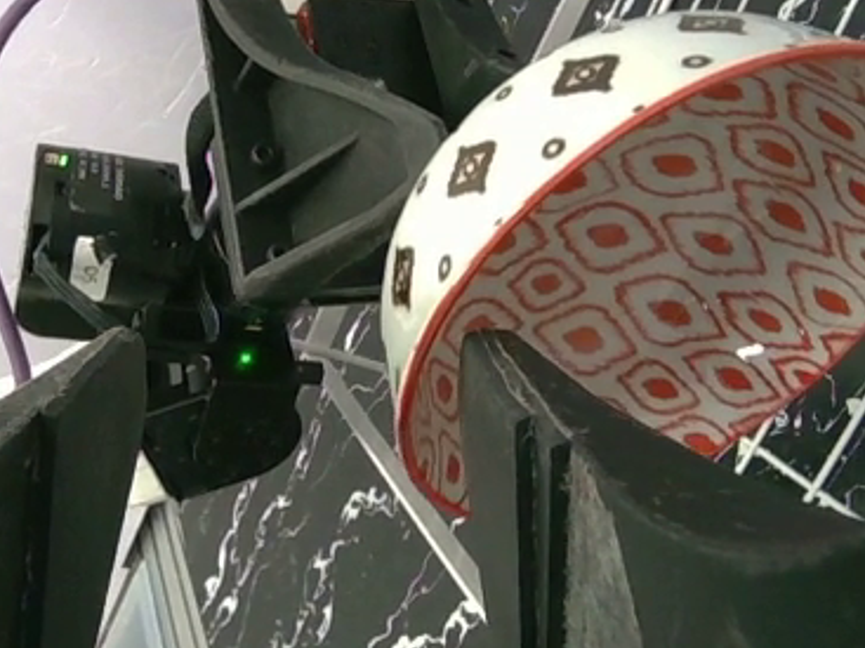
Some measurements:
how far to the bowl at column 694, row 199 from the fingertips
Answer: Roughly 4.2 inches
